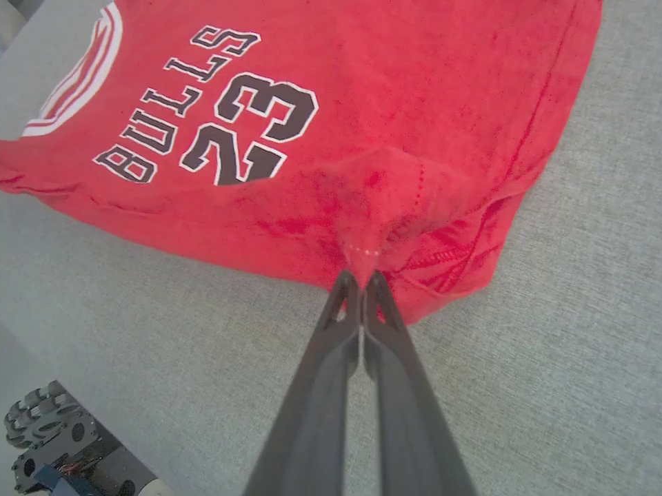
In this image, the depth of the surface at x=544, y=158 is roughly 16.4 centimetres.
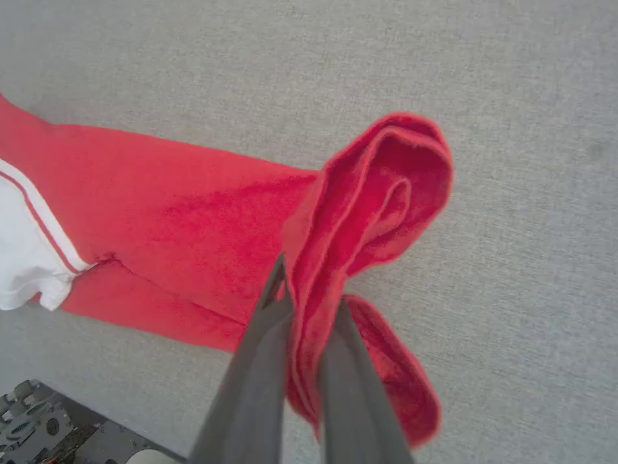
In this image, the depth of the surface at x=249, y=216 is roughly 20.8 centimetres.
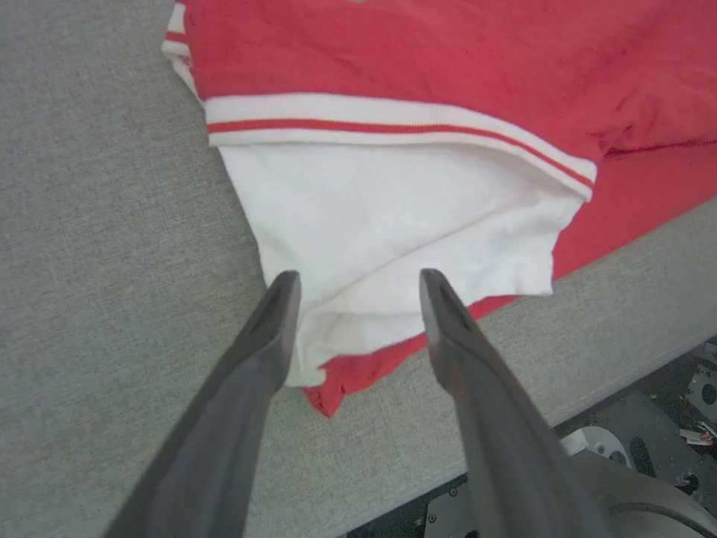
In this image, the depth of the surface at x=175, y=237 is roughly 14.8 centimetres.
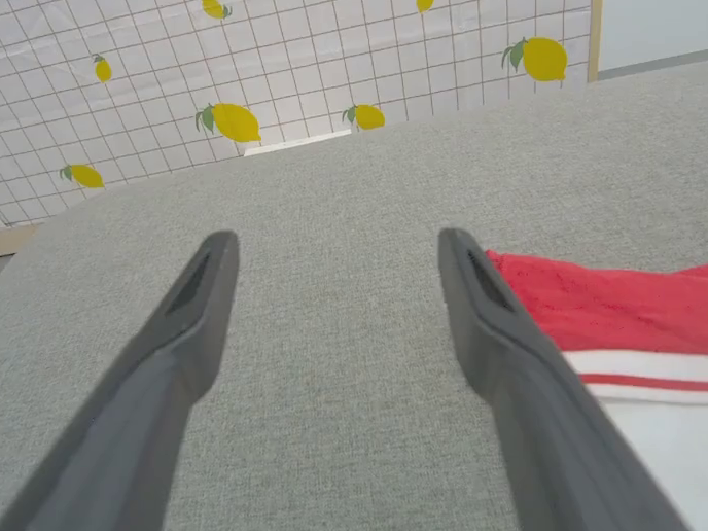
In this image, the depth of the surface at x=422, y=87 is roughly 92.4 centimetres.
